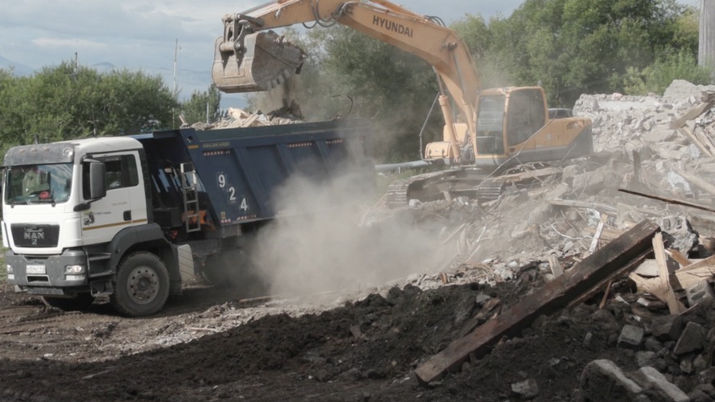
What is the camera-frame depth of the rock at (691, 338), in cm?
689.8
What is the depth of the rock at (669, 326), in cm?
718.0
